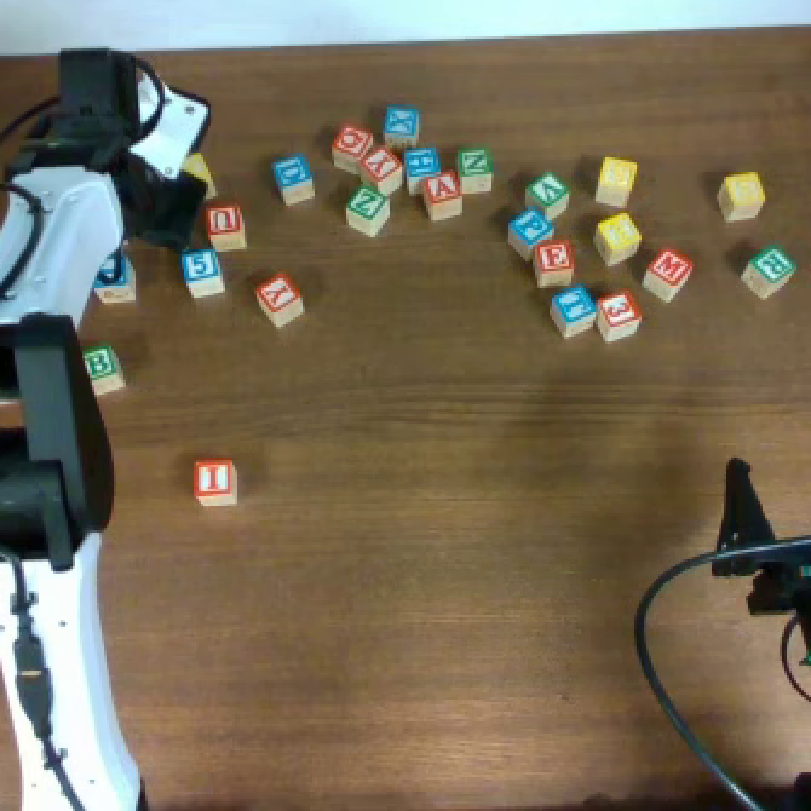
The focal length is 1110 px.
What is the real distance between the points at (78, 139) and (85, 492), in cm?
28.3
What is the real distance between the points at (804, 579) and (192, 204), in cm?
56.2
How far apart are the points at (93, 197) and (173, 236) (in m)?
0.225
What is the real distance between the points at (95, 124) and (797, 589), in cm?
58.1
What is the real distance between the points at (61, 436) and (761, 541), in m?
0.429
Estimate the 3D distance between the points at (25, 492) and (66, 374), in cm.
7.0
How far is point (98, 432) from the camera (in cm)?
62.0
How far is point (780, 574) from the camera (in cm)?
69.9
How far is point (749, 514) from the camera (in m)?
0.720
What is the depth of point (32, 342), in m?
0.572
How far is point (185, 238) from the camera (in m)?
0.930
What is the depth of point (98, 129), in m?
0.801
